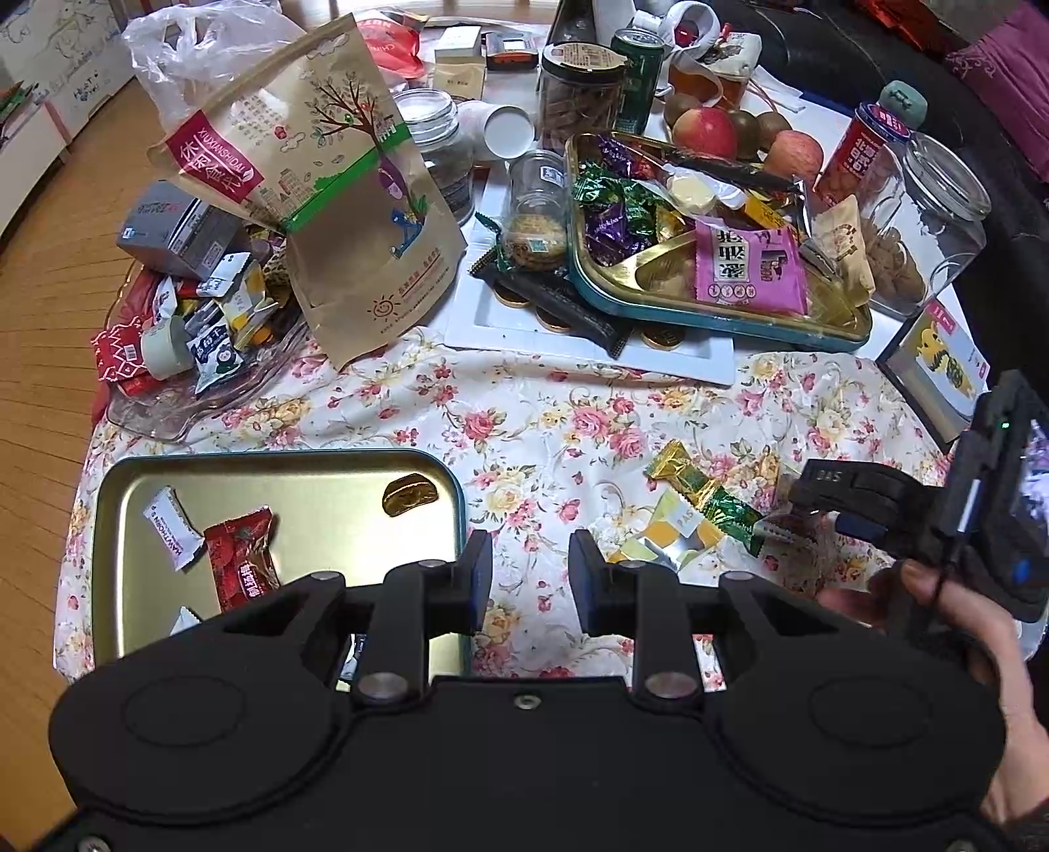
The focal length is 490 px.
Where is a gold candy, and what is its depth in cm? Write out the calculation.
Pixel: (410, 492)
Endpoints: (381, 503), (433, 483)
Span in pixels = sqrt((433 - 381)^2 + (503 - 483)^2) = 56 px
Real span: about 3.8 cm
Depth = focal length * real span / span in pixels = 490 * 3.8 / 56 = 33.2 cm
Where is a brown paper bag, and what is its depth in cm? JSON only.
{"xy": [327, 196], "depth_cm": 27.4}
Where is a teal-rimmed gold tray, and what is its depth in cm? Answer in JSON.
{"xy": [753, 327], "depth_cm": 35.1}
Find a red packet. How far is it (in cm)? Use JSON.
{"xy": [242, 563], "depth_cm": 26.6}
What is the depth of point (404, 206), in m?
0.32
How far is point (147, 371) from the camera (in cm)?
32.4
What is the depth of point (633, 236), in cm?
33.1
